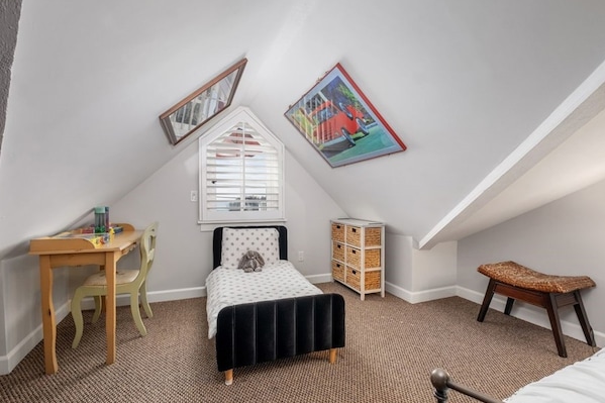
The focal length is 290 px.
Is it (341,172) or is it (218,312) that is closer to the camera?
(218,312)

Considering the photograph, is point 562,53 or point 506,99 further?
point 506,99

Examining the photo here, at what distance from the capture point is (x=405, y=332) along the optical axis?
2.48 metres

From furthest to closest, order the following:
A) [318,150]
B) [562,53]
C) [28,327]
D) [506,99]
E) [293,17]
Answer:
[318,150], [28,327], [293,17], [506,99], [562,53]

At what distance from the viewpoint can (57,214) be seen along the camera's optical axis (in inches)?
74.0

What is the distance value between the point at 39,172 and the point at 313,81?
1786 millimetres

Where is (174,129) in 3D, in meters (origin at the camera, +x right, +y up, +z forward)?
(-1.00, 0.56, 2.26)

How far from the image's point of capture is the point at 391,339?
92.7 inches

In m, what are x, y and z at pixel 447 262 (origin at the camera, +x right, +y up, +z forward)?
(1.72, -0.72, 3.38)

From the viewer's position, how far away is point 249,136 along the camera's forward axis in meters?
3.47

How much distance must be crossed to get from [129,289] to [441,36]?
2677mm

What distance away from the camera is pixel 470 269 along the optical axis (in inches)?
129

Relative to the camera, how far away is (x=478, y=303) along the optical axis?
3.15 metres

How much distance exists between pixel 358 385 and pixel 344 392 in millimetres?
111

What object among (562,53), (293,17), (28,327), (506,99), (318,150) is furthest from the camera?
(318,150)

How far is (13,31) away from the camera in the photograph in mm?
625

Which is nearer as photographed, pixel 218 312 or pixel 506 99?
pixel 506 99

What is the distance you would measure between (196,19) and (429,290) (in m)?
3.33

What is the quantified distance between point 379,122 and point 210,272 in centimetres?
247

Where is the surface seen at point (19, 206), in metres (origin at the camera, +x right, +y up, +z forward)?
(-1.31, -0.02, 1.36)

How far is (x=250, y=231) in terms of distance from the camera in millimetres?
3279

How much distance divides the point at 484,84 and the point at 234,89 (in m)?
1.89

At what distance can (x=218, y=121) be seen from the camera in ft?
10.8
